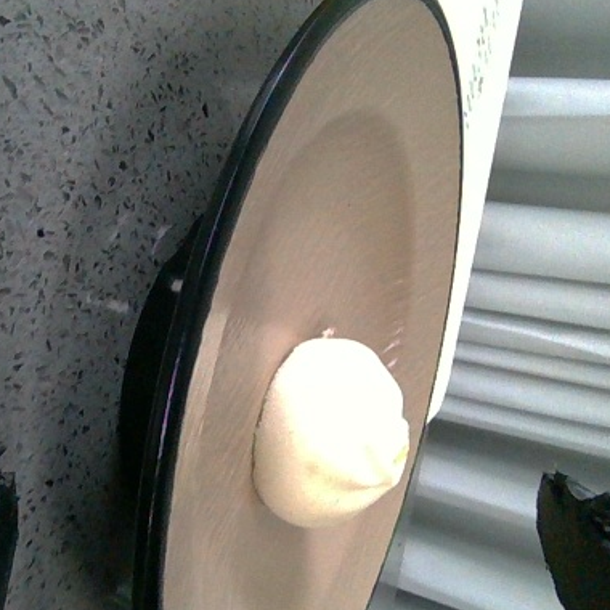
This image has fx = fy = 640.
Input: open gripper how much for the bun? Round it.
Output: 4 cm.
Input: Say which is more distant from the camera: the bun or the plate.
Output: The plate.
